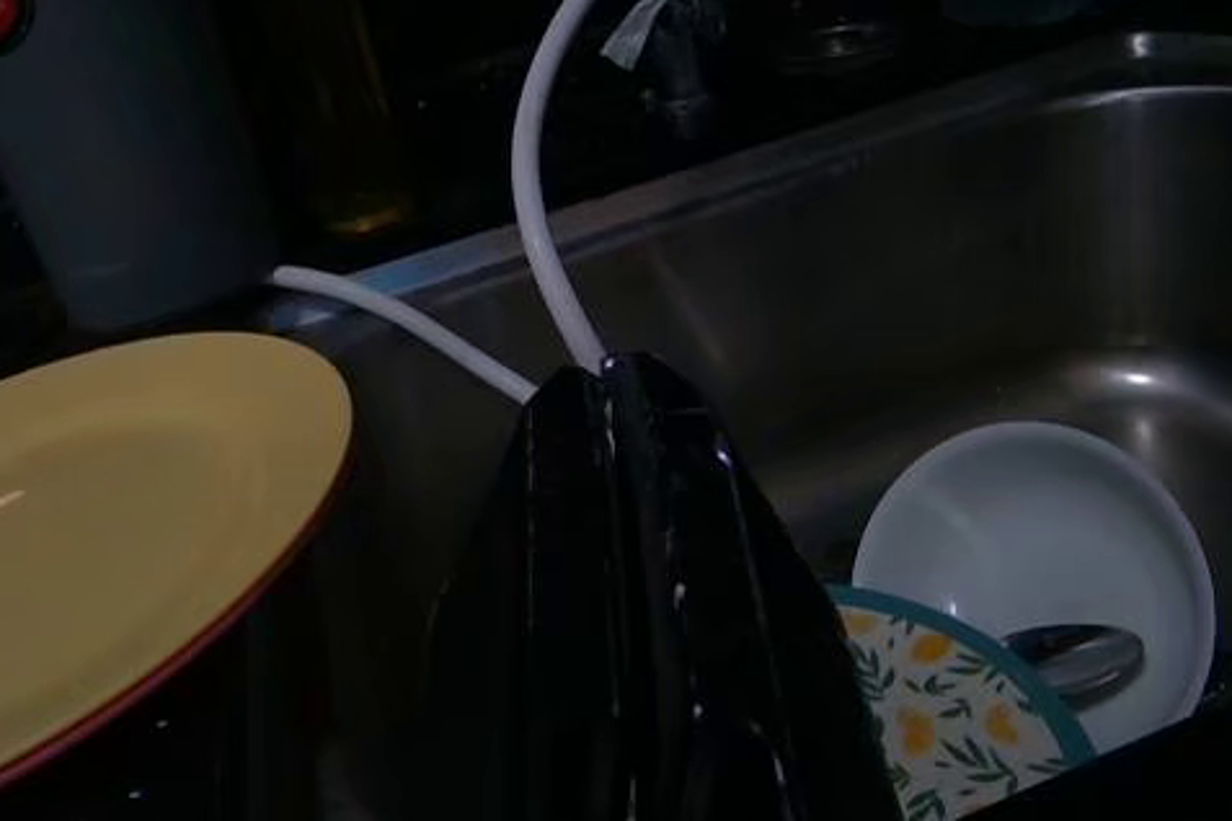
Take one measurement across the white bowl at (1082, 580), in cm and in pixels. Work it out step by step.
True size ≈ 15.0 cm
Endpoints: (914, 465), (1208, 667)
Apparent size = sqrt((1208 - 914)^2 + (667 - 465)^2) = 357 px
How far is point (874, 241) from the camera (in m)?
0.59
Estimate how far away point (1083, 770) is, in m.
0.16
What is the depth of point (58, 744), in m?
0.20
